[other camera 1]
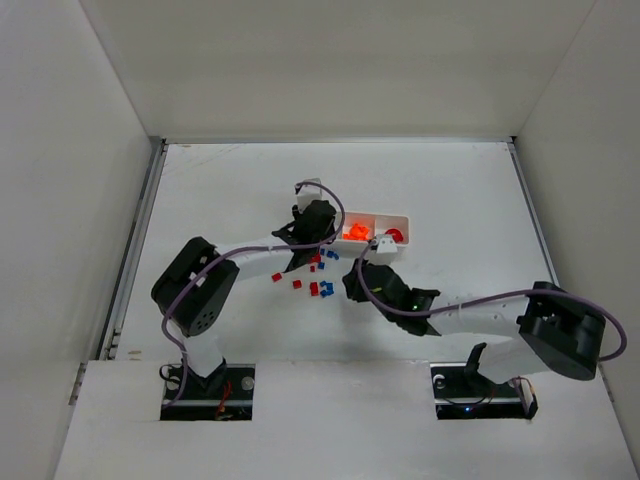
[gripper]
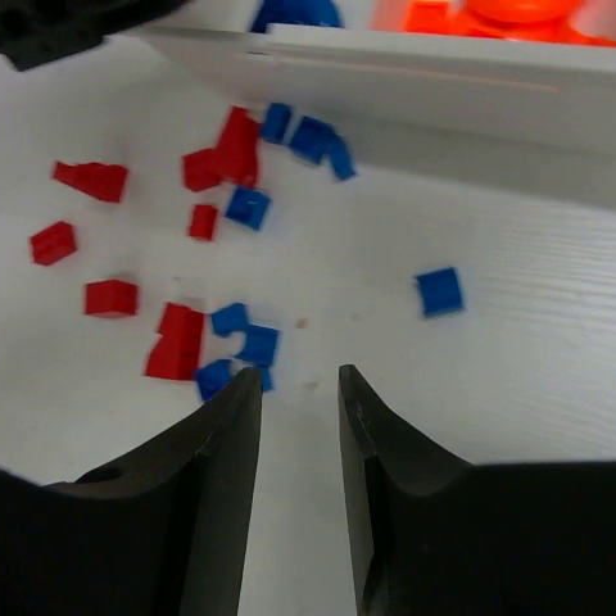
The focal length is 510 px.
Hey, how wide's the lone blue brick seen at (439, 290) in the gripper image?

1.6 centimetres

